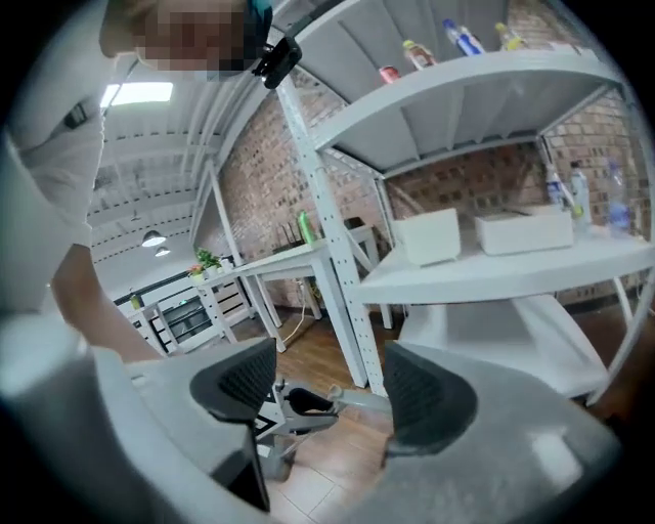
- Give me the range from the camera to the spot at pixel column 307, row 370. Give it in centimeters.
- 89.3 centimeters
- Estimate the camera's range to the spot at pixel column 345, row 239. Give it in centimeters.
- 39.4 centimeters
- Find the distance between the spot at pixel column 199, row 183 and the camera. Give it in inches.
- 105.4 inches
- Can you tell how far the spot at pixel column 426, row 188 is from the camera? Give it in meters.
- 0.709 meters
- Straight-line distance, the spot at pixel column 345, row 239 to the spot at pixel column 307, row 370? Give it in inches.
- 36.5 inches
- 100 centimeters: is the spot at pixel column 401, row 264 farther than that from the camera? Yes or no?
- no
